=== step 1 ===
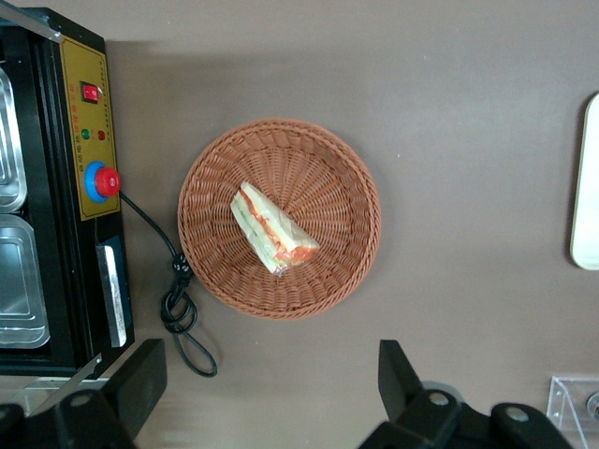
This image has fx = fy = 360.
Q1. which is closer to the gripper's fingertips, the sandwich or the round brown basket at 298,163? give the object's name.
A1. sandwich

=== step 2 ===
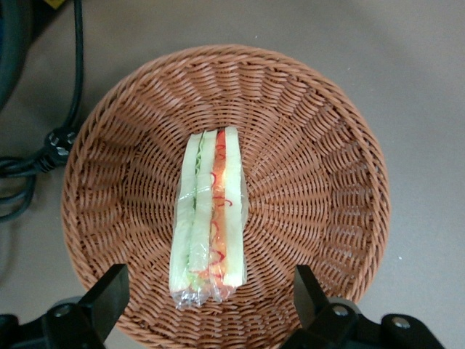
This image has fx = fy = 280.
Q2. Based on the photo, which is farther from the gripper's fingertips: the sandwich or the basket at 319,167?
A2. basket

